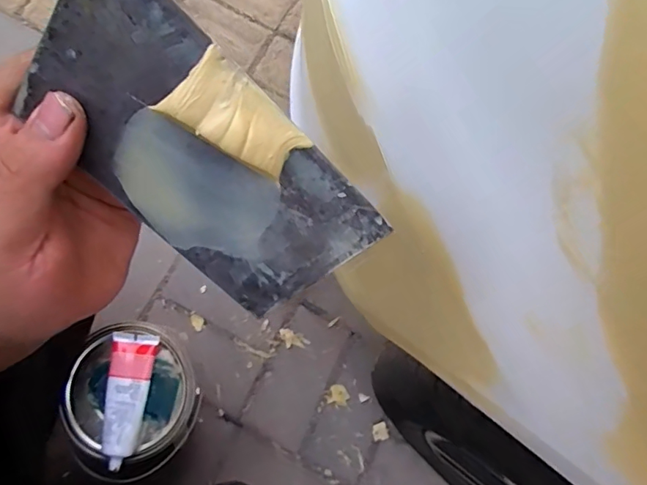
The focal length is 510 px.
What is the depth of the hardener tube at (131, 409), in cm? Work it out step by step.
Edge pixels: (135, 333), (117, 472)
True size: about 15.9 cm
Apparent size = sqrt((135 - 117)^2 + (472 - 333)^2) = 140 px
Distance from the camera = focal length * true size / apparent size = 510 * 15.9 / 140 = 57.9 cm
